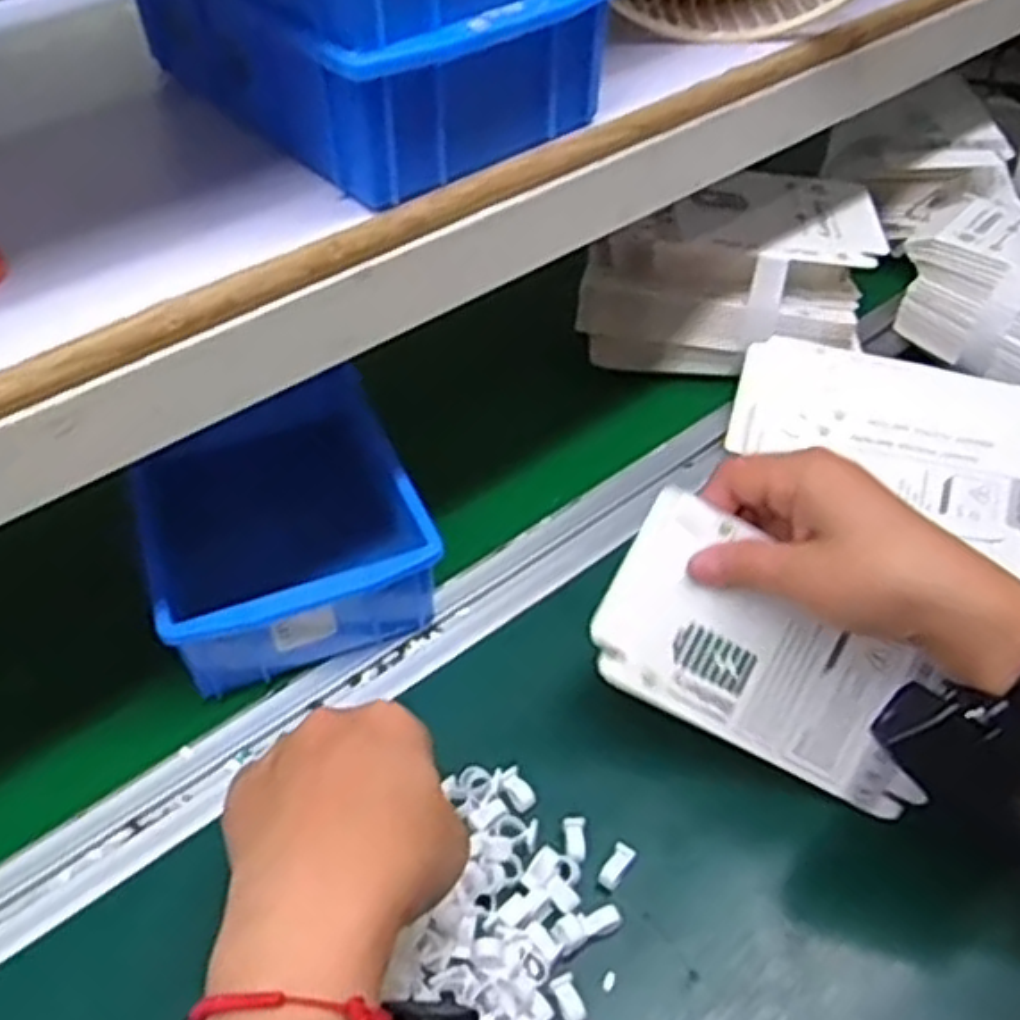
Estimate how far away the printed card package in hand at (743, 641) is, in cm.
46.5
